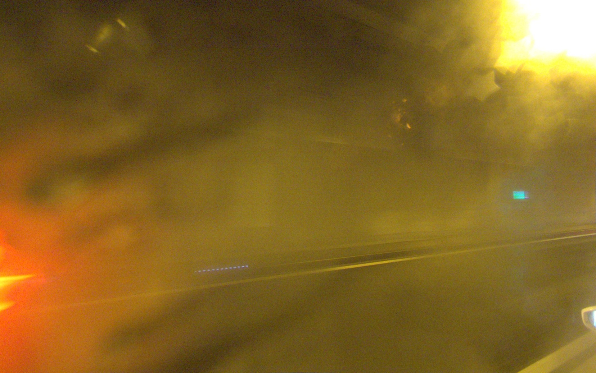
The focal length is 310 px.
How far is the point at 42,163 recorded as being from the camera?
494 centimetres

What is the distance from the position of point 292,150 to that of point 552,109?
11810 millimetres

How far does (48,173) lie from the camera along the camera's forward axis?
4.98m

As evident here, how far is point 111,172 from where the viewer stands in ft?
17.7

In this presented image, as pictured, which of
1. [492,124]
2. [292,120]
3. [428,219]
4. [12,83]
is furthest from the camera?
[492,124]

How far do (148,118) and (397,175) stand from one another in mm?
6733

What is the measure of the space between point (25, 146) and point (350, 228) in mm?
6685

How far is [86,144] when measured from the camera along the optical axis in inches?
206

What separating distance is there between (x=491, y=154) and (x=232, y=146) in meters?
10.0

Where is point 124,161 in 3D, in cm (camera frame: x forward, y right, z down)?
(551, -317, -47)

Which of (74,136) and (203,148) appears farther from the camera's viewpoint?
(203,148)

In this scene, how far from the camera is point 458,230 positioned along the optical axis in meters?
10.4

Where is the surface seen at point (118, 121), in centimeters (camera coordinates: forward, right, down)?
(541, -322, -114)

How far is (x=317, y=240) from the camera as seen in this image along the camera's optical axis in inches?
292

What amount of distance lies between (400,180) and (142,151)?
22.7ft

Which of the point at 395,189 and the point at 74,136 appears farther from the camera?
the point at 395,189

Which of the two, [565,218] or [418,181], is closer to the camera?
[418,181]

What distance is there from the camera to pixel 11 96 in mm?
4702

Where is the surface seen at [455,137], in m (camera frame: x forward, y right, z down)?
(9.42, 4.79, -1.50)

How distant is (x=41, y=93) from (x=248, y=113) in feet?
11.4

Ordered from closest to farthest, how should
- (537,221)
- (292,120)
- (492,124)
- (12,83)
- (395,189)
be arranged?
(12,83) → (292,120) → (395,189) → (492,124) → (537,221)

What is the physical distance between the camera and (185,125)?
598cm

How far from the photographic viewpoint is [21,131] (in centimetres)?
482
